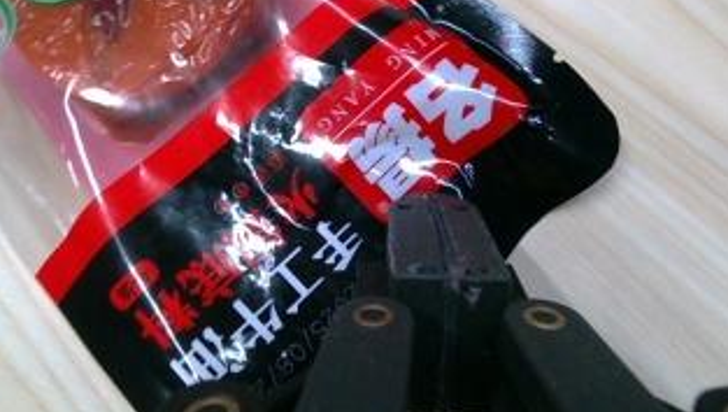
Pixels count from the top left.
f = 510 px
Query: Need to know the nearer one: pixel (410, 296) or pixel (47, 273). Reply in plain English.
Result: For pixel (410, 296) versus pixel (47, 273), closer to the camera is pixel (410, 296).
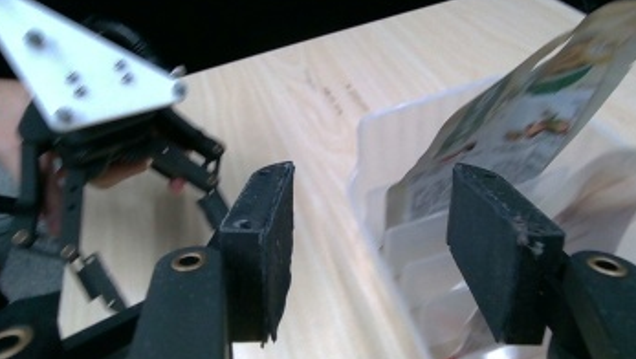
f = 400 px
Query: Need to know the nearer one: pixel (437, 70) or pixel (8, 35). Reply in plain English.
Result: For pixel (437, 70) versus pixel (8, 35), closer to the camera is pixel (8, 35).
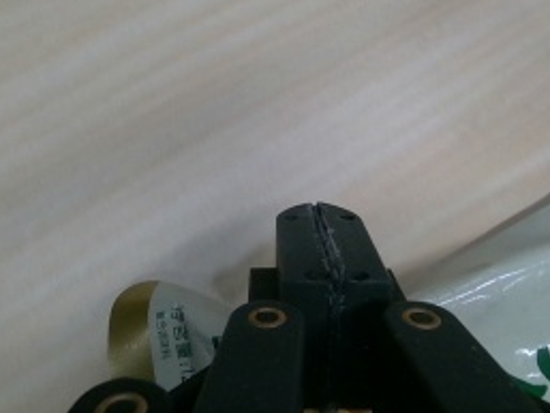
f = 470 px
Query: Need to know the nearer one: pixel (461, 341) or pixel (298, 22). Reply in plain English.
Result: For pixel (461, 341) versus pixel (298, 22), closer to the camera is pixel (461, 341).
